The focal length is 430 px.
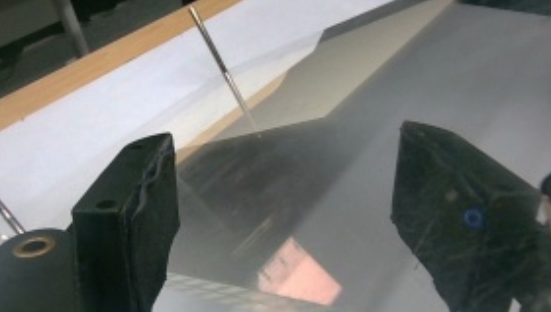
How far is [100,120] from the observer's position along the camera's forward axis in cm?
36.7

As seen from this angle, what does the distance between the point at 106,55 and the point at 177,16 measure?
0.413 ft

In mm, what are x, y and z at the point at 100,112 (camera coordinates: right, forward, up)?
(-155, 377, 38)

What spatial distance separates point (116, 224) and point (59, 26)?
7.761ft

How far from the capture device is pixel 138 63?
449 mm

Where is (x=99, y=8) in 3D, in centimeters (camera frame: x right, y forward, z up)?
(-95.0, 231.3, 78.9)

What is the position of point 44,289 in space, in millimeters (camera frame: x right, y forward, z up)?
(-36, 63, -20)

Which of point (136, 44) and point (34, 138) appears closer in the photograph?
point (34, 138)

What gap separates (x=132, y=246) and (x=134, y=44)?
50.5 centimetres

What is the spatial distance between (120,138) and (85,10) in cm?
222.3

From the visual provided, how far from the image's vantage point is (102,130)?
1.164 feet

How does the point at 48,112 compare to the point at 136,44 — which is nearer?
the point at 48,112

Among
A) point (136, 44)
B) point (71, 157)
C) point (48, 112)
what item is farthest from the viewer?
point (136, 44)

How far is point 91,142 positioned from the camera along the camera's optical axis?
343mm

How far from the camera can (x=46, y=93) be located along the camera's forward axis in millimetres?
453

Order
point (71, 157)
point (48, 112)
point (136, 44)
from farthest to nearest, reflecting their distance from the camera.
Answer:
point (136, 44)
point (48, 112)
point (71, 157)

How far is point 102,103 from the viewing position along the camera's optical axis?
38.9 cm

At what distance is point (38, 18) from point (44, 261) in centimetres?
192.5

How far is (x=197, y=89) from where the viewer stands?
0.390 meters

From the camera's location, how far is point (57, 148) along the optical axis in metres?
0.339

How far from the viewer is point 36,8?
1658 mm
